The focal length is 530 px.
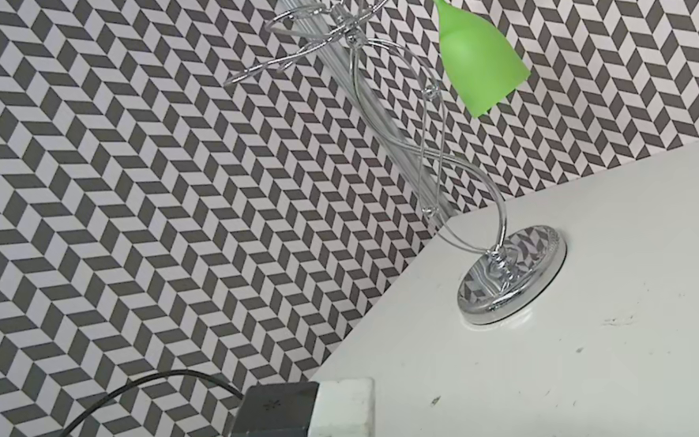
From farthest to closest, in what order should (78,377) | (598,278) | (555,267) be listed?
(78,377), (555,267), (598,278)

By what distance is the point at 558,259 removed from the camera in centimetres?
54.5

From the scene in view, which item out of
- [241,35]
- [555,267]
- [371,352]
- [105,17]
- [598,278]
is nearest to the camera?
[598,278]

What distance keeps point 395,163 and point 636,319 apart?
25.48 inches

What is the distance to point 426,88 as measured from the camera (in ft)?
2.577

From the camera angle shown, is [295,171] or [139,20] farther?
[295,171]

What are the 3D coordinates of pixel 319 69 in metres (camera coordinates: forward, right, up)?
(0.969, -0.040, 0.243)

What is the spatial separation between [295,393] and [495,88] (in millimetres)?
469

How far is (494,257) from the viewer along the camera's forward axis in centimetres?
62.2

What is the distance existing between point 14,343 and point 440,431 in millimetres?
499

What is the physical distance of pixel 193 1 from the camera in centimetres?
87.1

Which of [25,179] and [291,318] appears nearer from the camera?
[25,179]

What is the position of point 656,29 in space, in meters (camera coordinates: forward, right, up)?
(0.526, 0.347, 0.202)

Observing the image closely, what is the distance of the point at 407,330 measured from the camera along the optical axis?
66.3cm

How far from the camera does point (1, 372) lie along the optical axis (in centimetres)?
70.5

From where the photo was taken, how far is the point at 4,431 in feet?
2.297

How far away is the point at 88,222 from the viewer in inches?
30.09

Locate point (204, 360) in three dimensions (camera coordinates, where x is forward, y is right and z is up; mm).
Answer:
(800, -178, -177)

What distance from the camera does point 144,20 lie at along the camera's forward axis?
832mm

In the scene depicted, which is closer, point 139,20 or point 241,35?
point 139,20

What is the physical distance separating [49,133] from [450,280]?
51.2cm

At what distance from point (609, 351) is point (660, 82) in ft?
1.148

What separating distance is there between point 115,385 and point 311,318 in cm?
26.2
